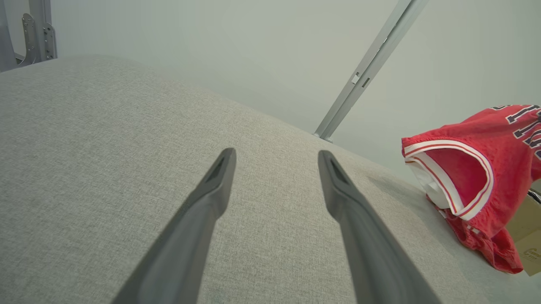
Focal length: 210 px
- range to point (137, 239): 0.162 meters
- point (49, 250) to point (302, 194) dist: 0.244 meters
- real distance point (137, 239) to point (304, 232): 0.162 meters
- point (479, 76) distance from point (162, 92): 0.891 meters
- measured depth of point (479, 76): 0.617 meters
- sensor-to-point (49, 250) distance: 0.133 meters
